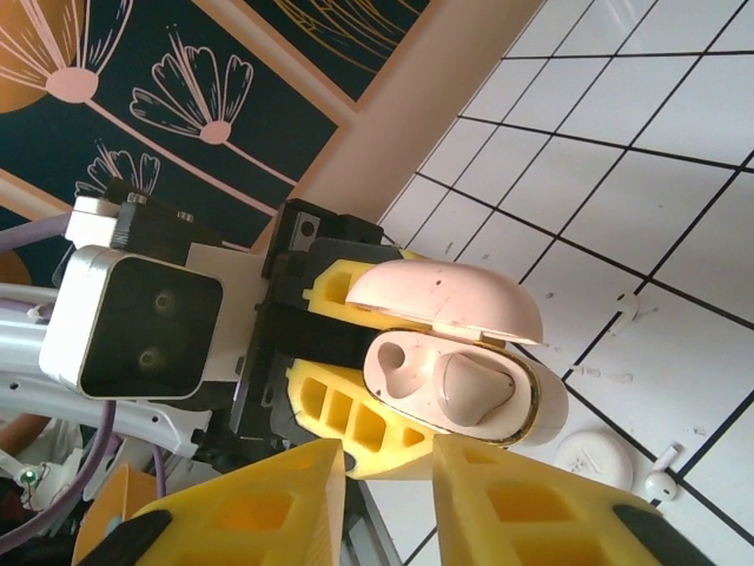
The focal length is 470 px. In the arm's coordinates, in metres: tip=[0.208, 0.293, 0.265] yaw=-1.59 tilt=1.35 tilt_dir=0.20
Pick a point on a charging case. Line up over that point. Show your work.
Charging case: at (449, 376)
Going straight down, the gripper lands: below the image
Gap right in the image ≈ 0.010 m
Gap up in the image ≈ 0.022 m
Image right, in the arm's axes = (cos(yaw), sin(yaw)) = (cos(-1.59), sin(-1.59)) = (-0.019, -1.000)
Image up, in the arm's axes = (-sin(yaw), cos(yaw)) = (1.000, -0.019)
Move = gap right · image right + gap up · image up = 0.010 · (-0.019, -1.000) + 0.022 · (1.000, -0.019) = (0.022, -0.010) m
Goal = tip + move = (0.208, 0.293) + (0.022, -0.010) = (0.230, 0.283) m
Distance to move = √(0.022² + (-0.010)²) = 0.024 m
Already lined up (within 0.02 m)? 0.024 ≥ 0.02, so no
